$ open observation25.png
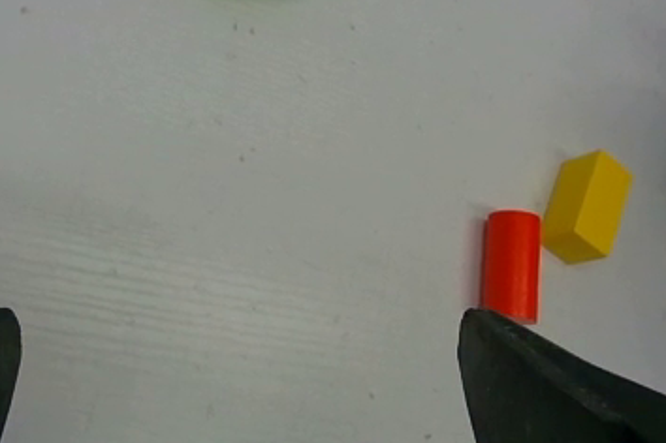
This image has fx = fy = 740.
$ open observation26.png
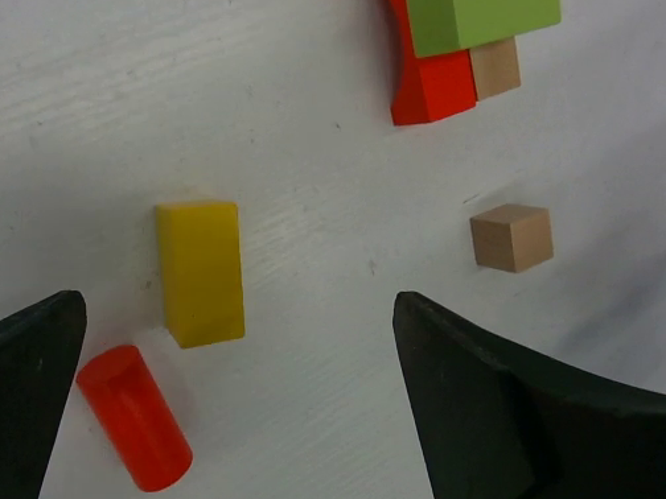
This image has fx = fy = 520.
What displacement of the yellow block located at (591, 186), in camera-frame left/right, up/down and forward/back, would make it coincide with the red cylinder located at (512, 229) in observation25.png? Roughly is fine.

Left by 0.04 m; down by 0.02 m; back by 0.02 m.

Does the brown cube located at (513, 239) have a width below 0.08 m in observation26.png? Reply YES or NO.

YES.

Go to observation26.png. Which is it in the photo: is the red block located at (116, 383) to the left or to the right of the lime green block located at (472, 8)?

Left.

